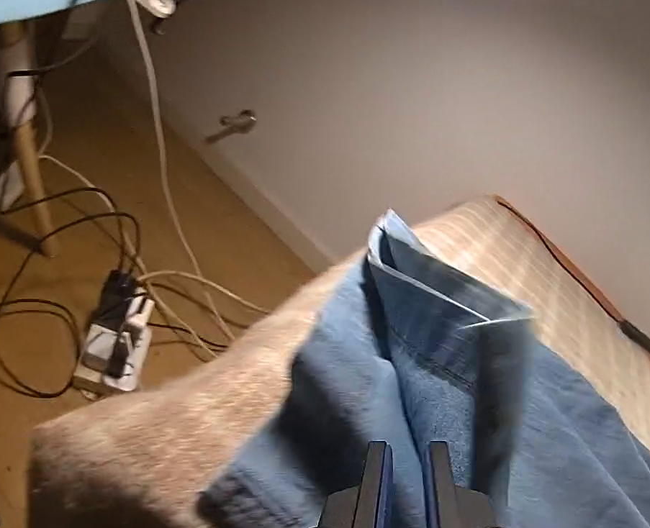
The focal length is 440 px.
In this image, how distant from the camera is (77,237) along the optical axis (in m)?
0.625

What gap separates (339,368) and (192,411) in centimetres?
5.9

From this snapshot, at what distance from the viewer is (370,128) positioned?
0.690 meters

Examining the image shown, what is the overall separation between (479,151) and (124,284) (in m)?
0.510

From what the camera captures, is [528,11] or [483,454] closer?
[483,454]

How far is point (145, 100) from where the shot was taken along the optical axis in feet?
3.159

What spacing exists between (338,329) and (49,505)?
5.67 inches

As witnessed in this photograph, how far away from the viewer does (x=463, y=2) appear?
547mm

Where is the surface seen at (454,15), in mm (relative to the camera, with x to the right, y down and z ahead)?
(166, -372, 560)

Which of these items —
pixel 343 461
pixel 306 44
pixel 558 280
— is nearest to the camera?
pixel 343 461

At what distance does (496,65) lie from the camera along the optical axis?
555 mm

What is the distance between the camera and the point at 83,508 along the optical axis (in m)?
0.123

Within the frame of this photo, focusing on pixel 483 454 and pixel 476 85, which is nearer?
pixel 483 454

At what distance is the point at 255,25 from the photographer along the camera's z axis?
0.737 meters

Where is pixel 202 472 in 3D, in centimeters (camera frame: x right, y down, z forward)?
(-4.4, 6.8, 13.6)

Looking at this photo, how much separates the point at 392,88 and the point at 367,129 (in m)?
0.078

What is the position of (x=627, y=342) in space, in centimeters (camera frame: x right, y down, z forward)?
(39.0, 9.1, 47.5)

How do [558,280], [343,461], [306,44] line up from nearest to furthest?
[343,461]
[558,280]
[306,44]

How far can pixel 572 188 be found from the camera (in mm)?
548

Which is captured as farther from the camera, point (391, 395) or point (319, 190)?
point (319, 190)

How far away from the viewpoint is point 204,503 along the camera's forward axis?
0.125m

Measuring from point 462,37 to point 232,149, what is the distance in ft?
1.579

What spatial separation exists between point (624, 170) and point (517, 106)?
174 mm
